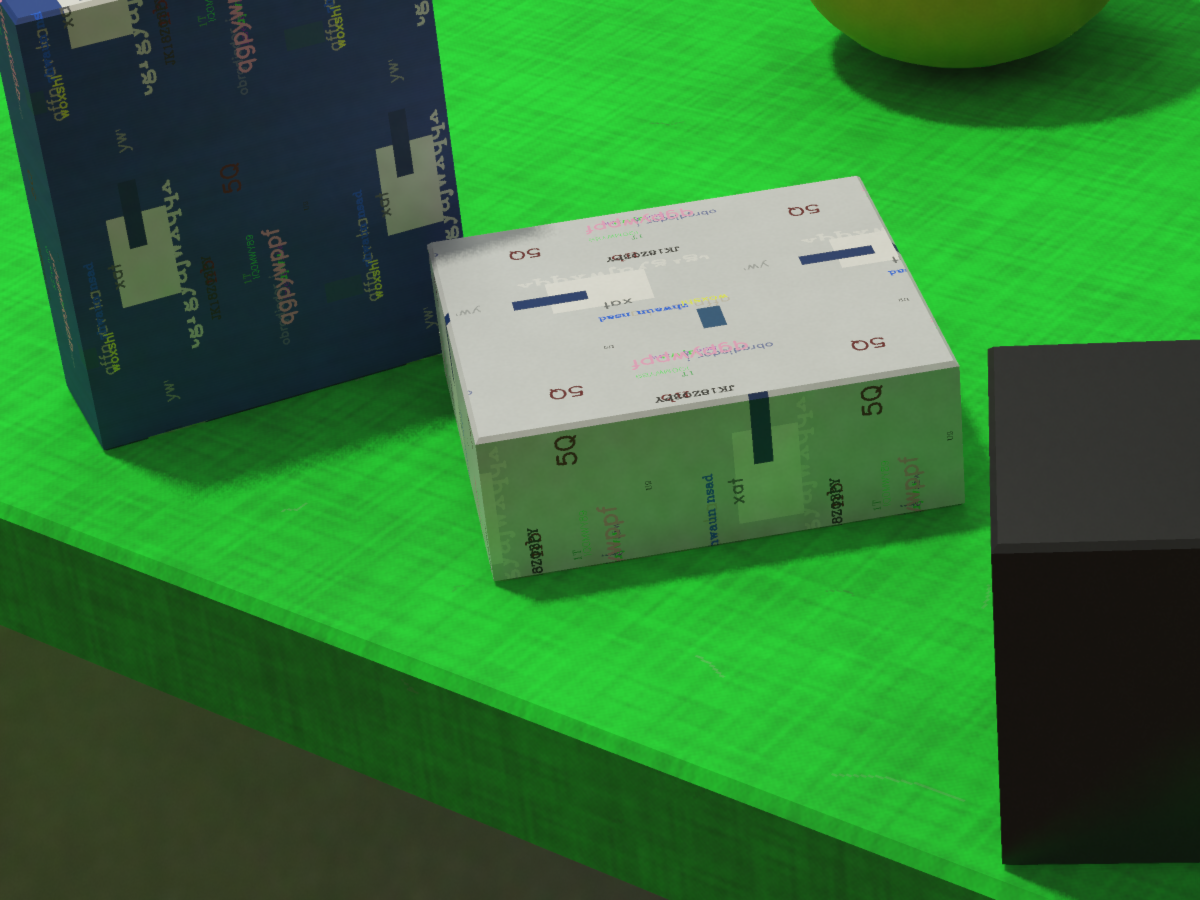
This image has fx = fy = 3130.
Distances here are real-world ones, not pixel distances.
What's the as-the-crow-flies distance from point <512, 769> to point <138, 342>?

Roughly 12cm

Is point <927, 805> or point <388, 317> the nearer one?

Point <927, 805>

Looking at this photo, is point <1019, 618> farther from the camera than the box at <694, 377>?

Nope

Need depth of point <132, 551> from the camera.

Roughly 55cm

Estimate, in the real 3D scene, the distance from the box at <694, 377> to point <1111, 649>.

Roughly 12cm

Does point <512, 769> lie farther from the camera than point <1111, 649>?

Yep

